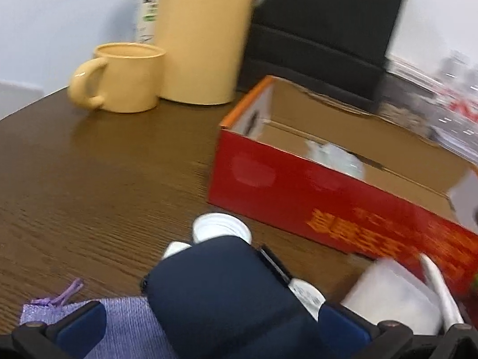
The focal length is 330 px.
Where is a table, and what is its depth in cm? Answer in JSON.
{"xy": [14, 200], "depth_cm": 24.5}
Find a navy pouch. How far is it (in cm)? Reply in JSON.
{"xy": [223, 303], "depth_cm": 16.5}
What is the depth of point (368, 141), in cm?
41.7
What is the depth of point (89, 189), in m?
0.28
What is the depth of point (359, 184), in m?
0.23
